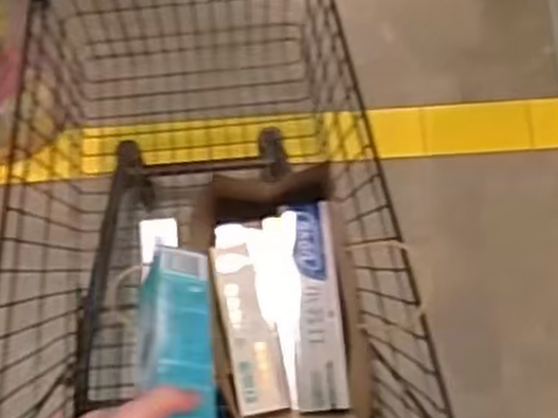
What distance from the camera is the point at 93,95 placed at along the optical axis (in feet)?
3.84

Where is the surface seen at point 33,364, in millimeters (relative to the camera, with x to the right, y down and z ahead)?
(-263, 167, 887)

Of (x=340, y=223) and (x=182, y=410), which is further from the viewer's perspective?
(x=340, y=223)

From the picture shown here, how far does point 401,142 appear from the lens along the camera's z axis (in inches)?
65.14

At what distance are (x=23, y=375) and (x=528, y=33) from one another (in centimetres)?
127.4

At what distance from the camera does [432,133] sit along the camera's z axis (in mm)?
1650

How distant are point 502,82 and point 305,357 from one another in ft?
3.15

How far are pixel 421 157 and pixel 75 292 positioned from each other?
0.81 meters

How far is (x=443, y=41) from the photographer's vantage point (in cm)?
172.3

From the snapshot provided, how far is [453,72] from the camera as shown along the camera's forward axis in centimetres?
173.2

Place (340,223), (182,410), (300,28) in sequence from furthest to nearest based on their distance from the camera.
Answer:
(300,28) > (340,223) > (182,410)

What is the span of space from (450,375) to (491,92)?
1.852 ft

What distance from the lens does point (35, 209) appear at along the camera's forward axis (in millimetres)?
897

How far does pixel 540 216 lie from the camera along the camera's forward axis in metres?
1.60

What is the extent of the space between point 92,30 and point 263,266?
459 millimetres

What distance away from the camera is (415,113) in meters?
1.65

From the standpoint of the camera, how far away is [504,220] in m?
1.62

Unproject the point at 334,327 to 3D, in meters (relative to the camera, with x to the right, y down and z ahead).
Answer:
(0.060, 0.133, 0.950)

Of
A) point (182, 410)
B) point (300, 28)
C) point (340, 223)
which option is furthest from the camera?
point (300, 28)

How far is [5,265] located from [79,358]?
0.33 meters

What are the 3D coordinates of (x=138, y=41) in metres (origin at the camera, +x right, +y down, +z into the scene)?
(-0.188, -0.221, 1.119)
